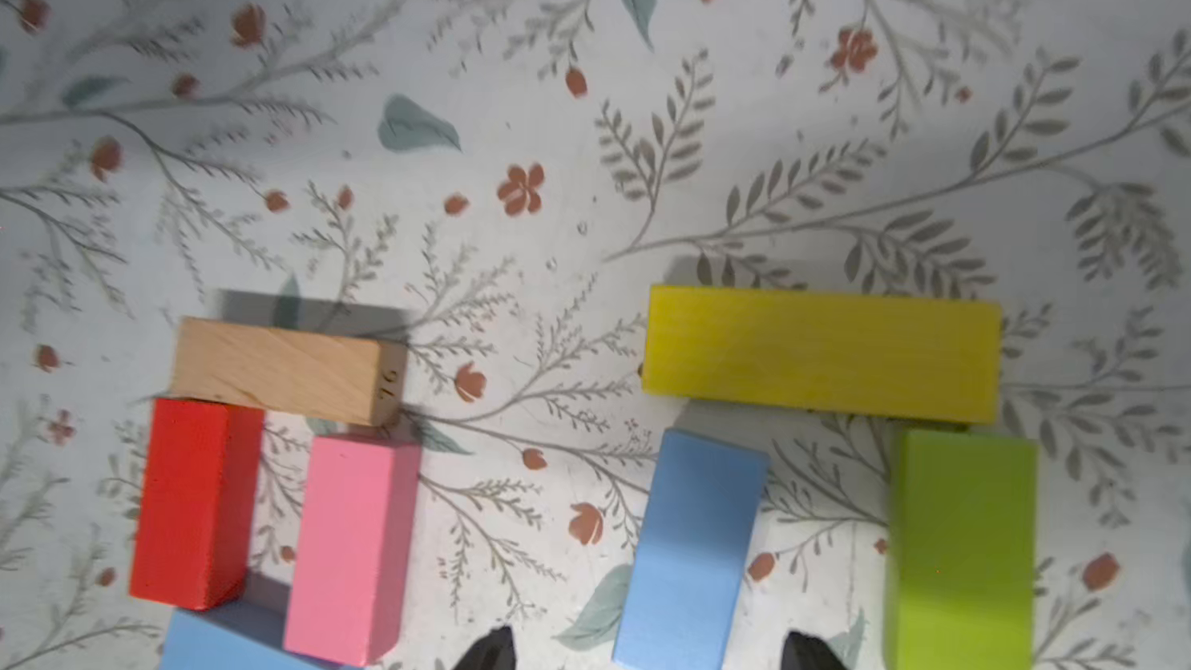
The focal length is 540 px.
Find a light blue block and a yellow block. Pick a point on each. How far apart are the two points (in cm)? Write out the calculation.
Light blue block: pixel (693, 562), depth ≈ 14.2 cm
Yellow block: pixel (821, 352), depth ≈ 14.1 cm
Difference across the image ≈ 6.2 cm
Depth difference = 14.2 − 14.1 = 0.1 cm
Total distance = √(difference across the image² + depth difference²) = √(6.2² + 0.1²) = 6.2 cm
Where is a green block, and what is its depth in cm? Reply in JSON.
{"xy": [962, 570], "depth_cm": 13.0}
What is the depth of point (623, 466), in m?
0.162
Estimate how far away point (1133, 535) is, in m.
0.137
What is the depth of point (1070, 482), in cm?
14.0
